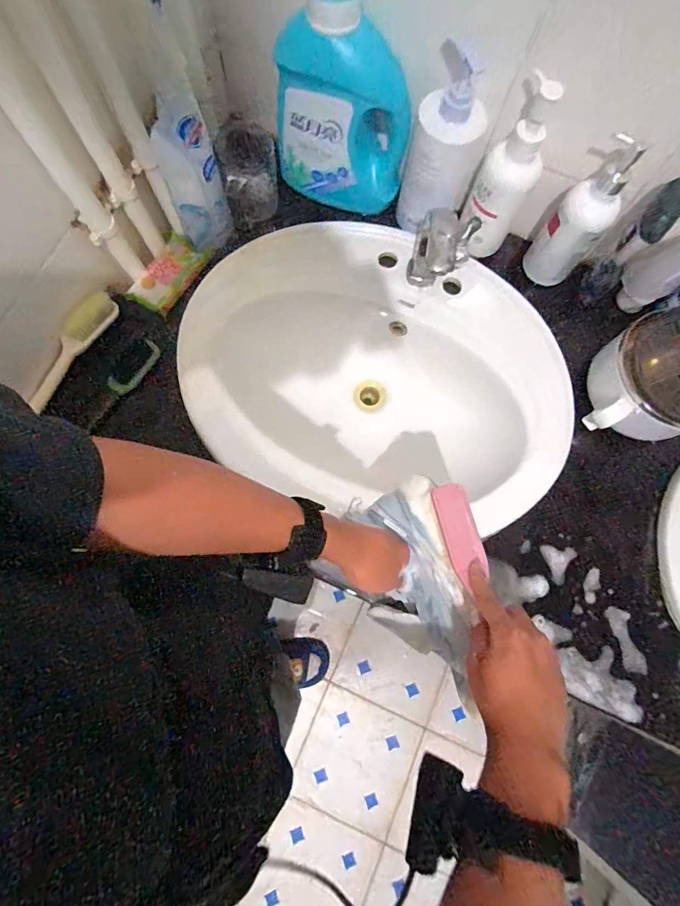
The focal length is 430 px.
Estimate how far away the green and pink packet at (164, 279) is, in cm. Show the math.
Edges: (193, 247), (144, 305)
Real size ≈ 10.7 cm
Apparent size = √((193 − 144)² + (305 − 247)²) = 76 px
Depth = focal length × real size / apparent size = 430 × 10.7 / 76 = 60.5 cm
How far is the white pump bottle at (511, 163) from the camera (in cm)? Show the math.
Edges: (558, 81), (468, 255)
Real size ≈ 24.7 cm
Apparent size = √((558 − 468)² + (255 − 81)²) = 196 px
Depth = focal length × real size / apparent size = 430 × 24.7 / 196 = 54.2 cm
